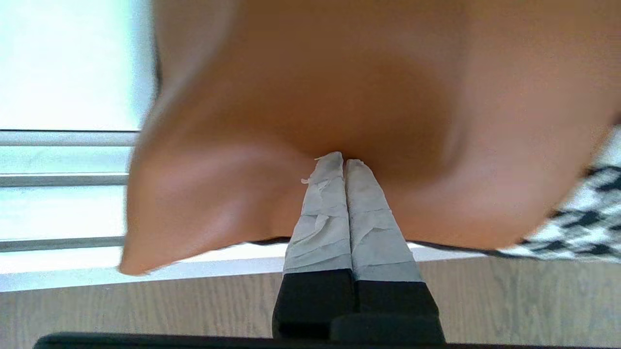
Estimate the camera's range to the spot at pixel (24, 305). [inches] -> 11
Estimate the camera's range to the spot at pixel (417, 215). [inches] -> 7
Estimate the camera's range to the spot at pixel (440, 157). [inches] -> 6
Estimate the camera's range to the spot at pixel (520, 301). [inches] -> 16
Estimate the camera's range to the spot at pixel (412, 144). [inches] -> 6
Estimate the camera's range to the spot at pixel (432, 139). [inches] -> 6
